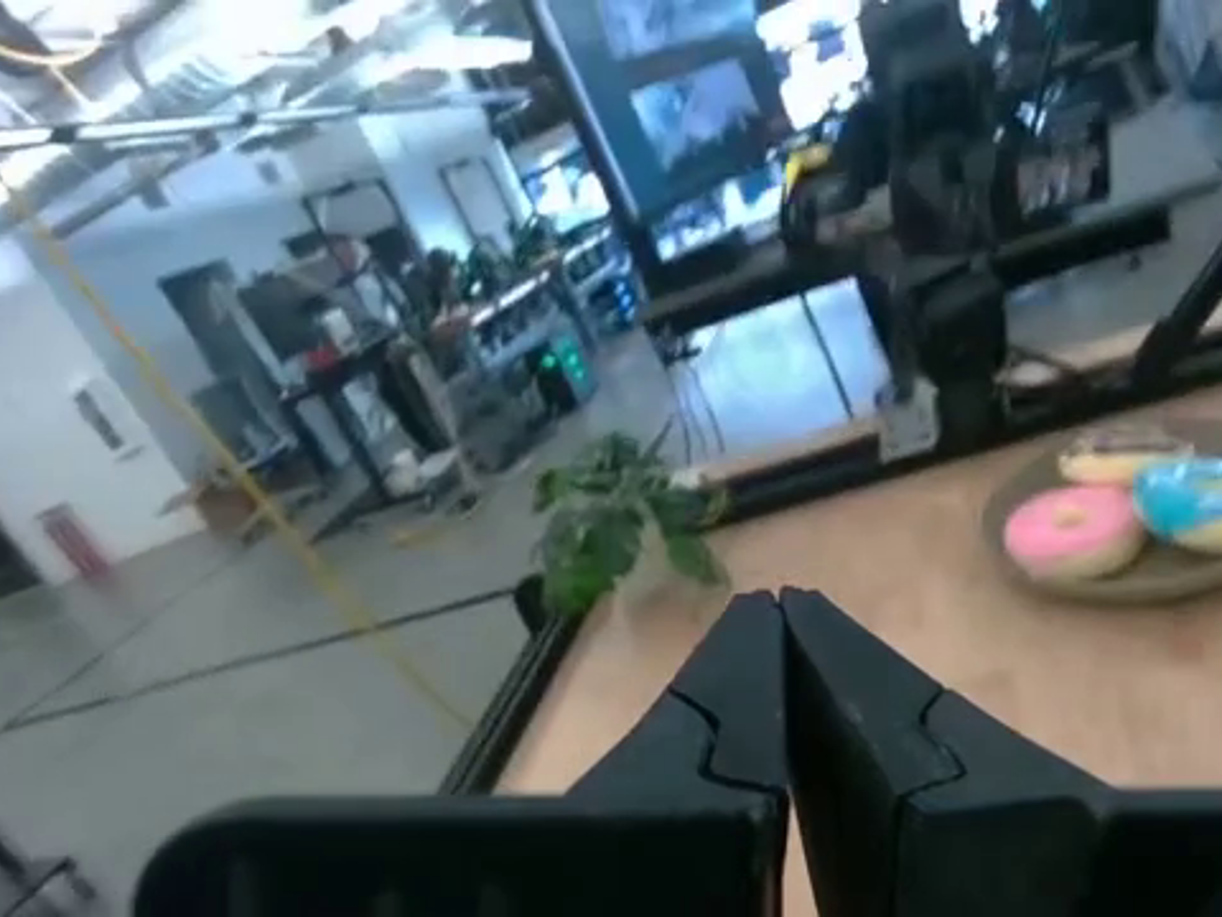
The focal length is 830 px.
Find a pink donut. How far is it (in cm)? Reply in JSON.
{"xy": [1073, 536], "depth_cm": 50.7}
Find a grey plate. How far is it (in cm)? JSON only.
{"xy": [1174, 574], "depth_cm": 47.7}
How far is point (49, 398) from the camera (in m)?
4.795
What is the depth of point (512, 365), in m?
4.859
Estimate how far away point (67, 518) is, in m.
4.909
